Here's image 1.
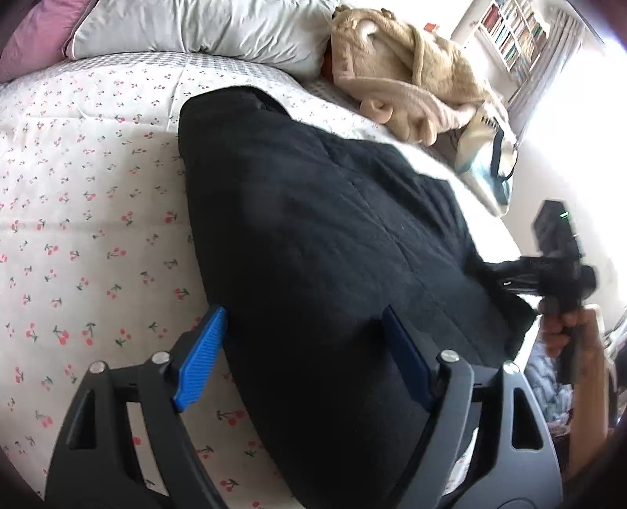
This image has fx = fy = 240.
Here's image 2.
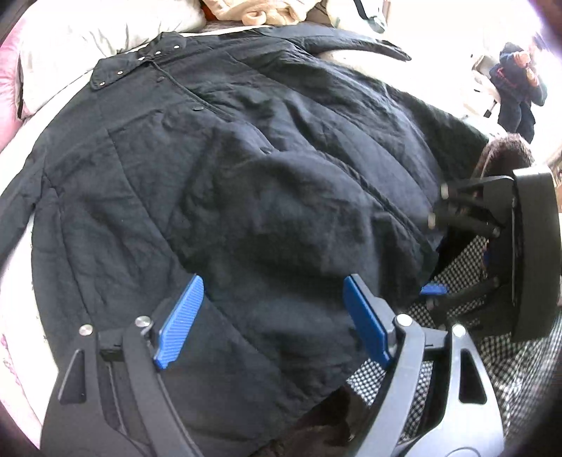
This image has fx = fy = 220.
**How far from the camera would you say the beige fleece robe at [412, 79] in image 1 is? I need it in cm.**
The camera is 56.1 centimeters from the beige fleece robe at [412, 79] in image 1.

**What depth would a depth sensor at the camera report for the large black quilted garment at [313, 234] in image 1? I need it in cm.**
It's about 14.0 centimeters away.

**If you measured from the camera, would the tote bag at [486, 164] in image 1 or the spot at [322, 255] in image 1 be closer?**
The spot at [322, 255] in image 1 sits closer.

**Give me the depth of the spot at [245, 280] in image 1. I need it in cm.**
The spot at [245, 280] in image 1 sits about 12.4 centimeters away.

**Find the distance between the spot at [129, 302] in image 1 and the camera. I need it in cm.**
About 13.7 centimeters from the camera.

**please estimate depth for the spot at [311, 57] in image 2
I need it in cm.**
It's about 31.5 centimeters away.

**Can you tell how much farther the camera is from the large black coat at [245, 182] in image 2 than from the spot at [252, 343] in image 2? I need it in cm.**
The large black coat at [245, 182] in image 2 is 4.5 centimeters farther back.

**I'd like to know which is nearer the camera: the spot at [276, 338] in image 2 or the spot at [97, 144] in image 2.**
Pretty sure it's the spot at [276, 338] in image 2.

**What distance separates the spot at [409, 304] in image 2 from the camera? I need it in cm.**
I'd say 13.4 centimeters.

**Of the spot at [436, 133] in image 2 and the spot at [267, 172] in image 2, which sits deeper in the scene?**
I think the spot at [436, 133] in image 2.

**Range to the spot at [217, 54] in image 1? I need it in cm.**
It's roughly 46.2 centimeters from the lens.

